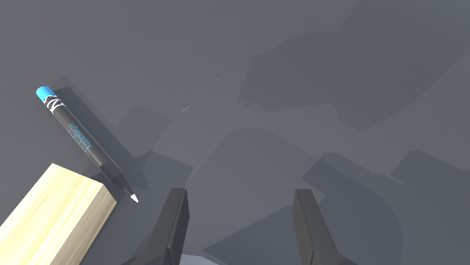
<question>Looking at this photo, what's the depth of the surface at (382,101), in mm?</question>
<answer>261</answer>
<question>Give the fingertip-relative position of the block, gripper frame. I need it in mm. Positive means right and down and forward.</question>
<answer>[-94, 19, 6]</answer>
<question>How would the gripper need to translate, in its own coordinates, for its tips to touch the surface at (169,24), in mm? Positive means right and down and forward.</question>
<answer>[-71, -50, 199]</answer>
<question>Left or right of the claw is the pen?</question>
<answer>left</answer>
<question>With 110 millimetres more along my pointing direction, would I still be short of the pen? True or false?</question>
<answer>False</answer>
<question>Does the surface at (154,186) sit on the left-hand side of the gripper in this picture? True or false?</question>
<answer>True</answer>
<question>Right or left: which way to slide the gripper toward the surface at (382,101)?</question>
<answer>right</answer>
